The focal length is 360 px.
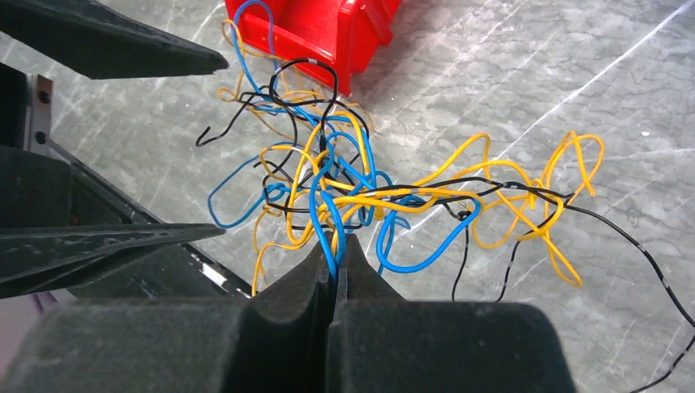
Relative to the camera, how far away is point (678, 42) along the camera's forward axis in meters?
0.23

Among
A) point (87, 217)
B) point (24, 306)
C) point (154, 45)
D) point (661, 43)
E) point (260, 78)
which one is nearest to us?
point (154, 45)

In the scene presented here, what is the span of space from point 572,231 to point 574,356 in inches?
3.39

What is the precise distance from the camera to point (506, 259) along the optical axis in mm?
258

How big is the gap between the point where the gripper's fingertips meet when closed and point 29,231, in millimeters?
110

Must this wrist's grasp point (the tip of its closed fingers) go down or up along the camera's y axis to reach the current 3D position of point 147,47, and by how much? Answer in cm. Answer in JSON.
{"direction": "up", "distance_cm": 8.2}

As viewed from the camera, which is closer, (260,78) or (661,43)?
(661,43)

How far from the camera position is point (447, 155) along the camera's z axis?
0.27 meters

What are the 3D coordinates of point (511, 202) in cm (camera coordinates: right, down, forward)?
(11.3, 0.6, 25.6)

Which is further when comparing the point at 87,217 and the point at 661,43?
the point at 87,217

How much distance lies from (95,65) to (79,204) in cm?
30.0

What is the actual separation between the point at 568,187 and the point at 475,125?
77 mm

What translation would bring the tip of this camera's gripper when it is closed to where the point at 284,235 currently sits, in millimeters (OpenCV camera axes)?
(-56, 17, 168)

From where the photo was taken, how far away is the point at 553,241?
24.8 centimetres

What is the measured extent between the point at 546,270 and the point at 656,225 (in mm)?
73

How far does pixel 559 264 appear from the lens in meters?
0.25

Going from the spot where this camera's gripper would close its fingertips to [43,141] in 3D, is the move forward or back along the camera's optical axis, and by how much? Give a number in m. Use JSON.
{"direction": "forward", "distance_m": 0.019}

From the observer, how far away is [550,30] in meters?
0.25

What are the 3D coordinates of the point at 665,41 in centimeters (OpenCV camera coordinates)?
(20.3, -10.0, 22.9)

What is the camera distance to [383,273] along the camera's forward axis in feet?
0.94

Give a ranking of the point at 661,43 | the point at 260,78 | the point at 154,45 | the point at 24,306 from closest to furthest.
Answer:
1. the point at 154,45
2. the point at 661,43
3. the point at 260,78
4. the point at 24,306

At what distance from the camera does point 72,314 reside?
0.03 m

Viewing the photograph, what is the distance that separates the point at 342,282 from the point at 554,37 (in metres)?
0.26

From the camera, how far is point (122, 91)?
0.39 meters

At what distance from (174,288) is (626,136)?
0.40 metres

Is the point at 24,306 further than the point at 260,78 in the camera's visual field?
Yes

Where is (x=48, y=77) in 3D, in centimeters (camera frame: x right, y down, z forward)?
(-37.1, -14.3, 42.7)
